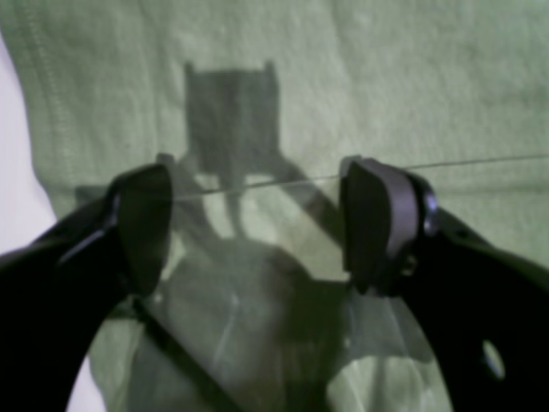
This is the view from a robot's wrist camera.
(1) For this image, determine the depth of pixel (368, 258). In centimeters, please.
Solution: 8.6 cm.
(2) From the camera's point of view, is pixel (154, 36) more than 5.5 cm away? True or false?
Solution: True.
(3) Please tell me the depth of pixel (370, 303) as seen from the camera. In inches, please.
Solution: 4.5 in.
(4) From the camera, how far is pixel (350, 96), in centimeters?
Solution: 11.6 cm.
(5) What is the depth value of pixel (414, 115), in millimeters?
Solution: 116 mm.
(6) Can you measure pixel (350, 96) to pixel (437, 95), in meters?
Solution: 0.032 m.
